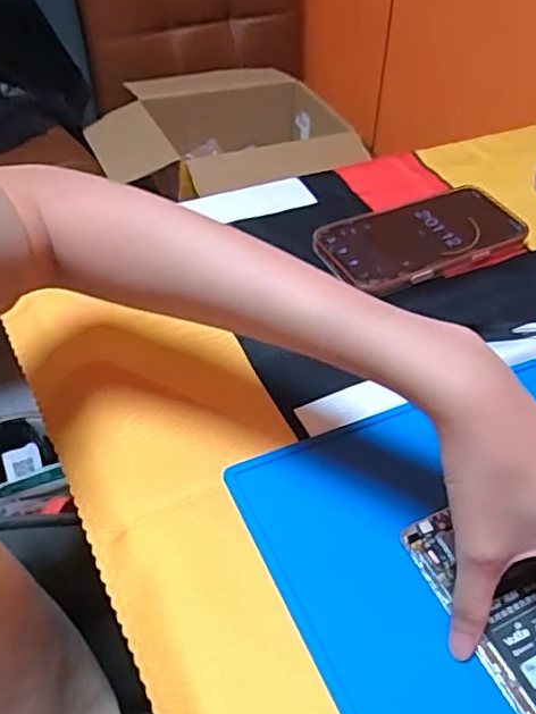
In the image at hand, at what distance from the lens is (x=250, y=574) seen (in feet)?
1.05

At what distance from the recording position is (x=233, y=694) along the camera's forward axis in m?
0.28

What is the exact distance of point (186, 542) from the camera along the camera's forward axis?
33.3 centimetres

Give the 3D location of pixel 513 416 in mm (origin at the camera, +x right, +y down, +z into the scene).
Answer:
(100, 24, 255)

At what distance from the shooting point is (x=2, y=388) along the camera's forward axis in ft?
4.49

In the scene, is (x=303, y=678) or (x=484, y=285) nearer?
(x=303, y=678)

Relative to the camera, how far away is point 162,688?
289 mm

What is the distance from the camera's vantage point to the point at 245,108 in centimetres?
115.9

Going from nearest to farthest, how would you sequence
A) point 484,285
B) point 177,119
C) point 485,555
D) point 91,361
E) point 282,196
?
1. point 485,555
2. point 91,361
3. point 484,285
4. point 282,196
5. point 177,119

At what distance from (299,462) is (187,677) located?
130 millimetres

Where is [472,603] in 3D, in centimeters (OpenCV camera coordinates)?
(9.2, 11.0, 27.5)

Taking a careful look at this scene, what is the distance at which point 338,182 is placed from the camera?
583mm

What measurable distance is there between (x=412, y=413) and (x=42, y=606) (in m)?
0.23

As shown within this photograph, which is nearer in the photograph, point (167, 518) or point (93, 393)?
point (167, 518)

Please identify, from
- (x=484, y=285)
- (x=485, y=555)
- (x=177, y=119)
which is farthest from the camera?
(x=177, y=119)

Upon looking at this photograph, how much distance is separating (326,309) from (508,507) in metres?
0.11

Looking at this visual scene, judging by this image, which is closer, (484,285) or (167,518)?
(167,518)

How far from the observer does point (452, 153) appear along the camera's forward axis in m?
0.63

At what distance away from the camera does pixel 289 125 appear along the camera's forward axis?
1179 mm

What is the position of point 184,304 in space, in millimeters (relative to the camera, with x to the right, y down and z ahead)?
(-39, -24, 322)

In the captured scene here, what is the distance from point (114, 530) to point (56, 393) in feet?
0.35

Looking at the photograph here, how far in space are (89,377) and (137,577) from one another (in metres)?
0.14

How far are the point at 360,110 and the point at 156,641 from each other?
133.0cm
